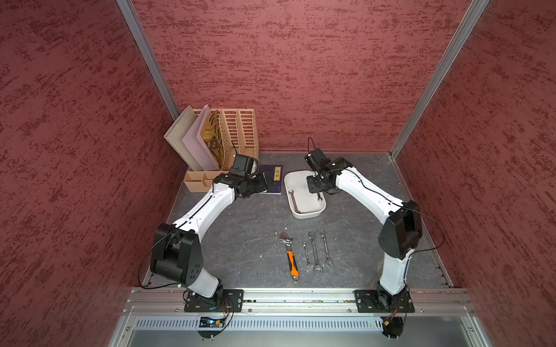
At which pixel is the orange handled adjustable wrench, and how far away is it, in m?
(285, 238), 0.897 m
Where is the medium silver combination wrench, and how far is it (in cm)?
(329, 261), 84.4 cm
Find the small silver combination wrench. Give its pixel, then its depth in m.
(308, 263), 0.841 m
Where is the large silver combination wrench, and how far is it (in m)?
(318, 269), 0.827 m
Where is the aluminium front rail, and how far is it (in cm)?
(444, 300), 77.4 cm
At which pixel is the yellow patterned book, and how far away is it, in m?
(212, 136), 1.009 m
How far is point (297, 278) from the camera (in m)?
0.801
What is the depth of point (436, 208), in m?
0.931
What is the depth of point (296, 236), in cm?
91.9
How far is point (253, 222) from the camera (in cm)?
95.7
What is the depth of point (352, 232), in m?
0.931
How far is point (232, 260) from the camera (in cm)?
84.7
